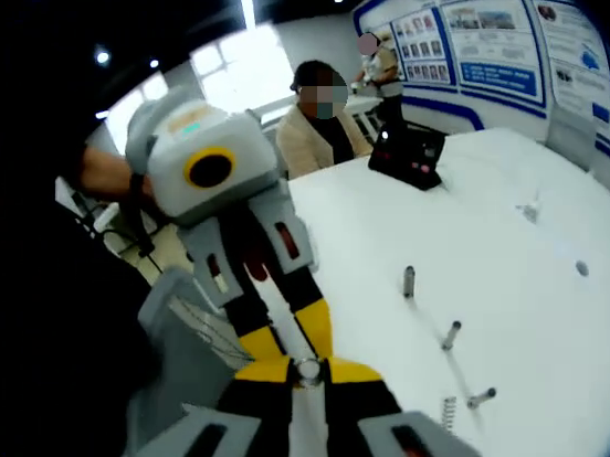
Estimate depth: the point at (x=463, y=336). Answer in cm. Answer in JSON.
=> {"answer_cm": 22.2}
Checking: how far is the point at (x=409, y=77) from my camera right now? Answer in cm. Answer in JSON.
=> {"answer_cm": 266.6}
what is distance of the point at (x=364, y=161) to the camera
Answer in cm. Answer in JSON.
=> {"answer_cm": 71.3}
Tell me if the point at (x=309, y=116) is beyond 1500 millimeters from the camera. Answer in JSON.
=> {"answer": false}
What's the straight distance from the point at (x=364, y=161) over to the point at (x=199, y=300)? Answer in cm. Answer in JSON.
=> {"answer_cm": 62.4}
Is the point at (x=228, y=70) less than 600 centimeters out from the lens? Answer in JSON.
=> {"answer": true}
